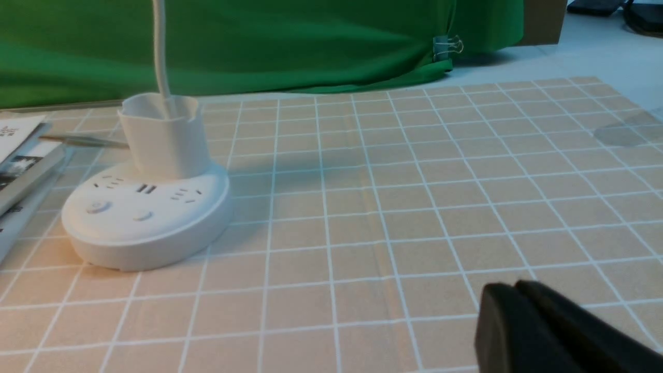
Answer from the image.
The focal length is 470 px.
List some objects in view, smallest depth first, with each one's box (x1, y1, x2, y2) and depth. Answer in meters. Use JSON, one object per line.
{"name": "white round device", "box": [62, 162, 232, 271], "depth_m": 0.359}
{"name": "magazine", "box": [0, 173, 59, 262], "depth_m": 0.406}
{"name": "magazine", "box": [0, 140, 65, 214], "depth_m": 0.407}
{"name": "magazine", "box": [0, 115, 51, 167], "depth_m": 0.453}
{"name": "green cloth", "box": [0, 0, 523, 108], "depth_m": 0.589}
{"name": "brown box", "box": [518, 0, 567, 46], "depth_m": 0.709}

